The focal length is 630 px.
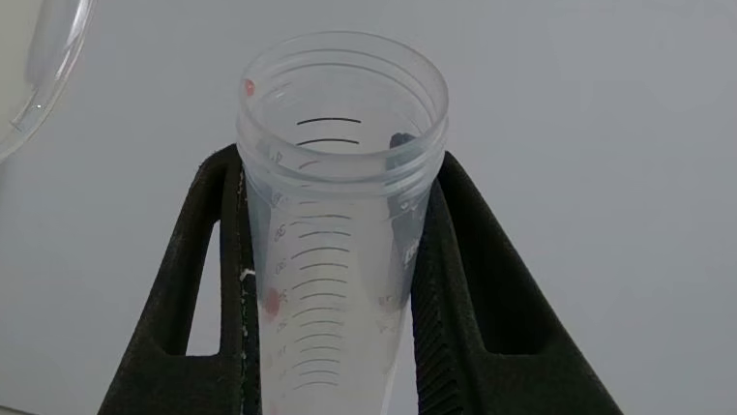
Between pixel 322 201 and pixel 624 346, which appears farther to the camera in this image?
pixel 624 346

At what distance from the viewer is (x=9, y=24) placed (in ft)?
0.955

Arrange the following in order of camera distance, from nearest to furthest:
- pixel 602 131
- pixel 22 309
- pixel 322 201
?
pixel 322 201 < pixel 22 309 < pixel 602 131

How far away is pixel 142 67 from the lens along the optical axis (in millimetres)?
337

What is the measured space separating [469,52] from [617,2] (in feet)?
0.294

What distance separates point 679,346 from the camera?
15.04 inches

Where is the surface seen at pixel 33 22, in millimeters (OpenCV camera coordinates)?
(-183, -101, 318)

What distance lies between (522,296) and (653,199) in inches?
11.17

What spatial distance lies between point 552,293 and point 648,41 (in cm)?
15.3

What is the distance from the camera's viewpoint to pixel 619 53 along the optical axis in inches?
14.84

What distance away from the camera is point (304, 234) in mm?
139

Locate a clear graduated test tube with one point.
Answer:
(339, 220)

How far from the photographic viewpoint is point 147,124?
1.106 ft

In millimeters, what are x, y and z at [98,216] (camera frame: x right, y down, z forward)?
(-150, 5, 333)

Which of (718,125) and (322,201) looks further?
(718,125)

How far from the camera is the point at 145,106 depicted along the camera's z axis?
13.27 inches

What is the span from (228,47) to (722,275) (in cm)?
30.6

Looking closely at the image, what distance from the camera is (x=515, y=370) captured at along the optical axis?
111 millimetres
